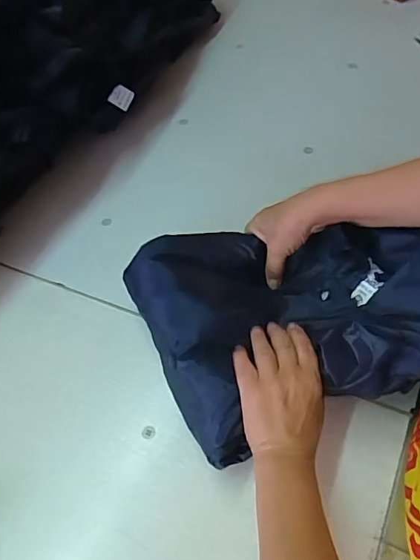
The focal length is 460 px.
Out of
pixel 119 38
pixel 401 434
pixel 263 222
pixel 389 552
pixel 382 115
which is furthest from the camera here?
pixel 382 115

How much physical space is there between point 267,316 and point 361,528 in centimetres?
22.1

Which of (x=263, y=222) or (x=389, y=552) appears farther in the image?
(x=263, y=222)

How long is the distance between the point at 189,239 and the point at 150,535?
1.002 feet

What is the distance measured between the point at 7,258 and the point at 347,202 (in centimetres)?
46.0

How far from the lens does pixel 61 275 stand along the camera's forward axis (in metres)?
0.623

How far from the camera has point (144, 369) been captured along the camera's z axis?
53.6cm

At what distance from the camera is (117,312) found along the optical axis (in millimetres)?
584

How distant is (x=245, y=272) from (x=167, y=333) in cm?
11.5

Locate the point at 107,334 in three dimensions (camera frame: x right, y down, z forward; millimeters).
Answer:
(-124, 67, 571)

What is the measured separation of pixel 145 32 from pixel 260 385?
2.054ft

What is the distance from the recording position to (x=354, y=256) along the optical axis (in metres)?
0.490

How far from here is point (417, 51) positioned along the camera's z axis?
0.875 m

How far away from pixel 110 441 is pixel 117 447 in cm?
1.0

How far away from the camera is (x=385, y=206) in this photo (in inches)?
17.53

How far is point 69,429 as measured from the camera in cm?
49.9

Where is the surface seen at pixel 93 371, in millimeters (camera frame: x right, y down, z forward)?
(-134, 107, 543)

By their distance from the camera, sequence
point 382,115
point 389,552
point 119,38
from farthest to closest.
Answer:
1. point 382,115
2. point 119,38
3. point 389,552

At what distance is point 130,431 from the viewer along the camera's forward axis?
489mm

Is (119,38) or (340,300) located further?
(119,38)

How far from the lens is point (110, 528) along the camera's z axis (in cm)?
43.7

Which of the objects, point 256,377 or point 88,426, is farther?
point 88,426

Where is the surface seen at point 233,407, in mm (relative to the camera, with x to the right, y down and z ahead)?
(22, 117, 417)
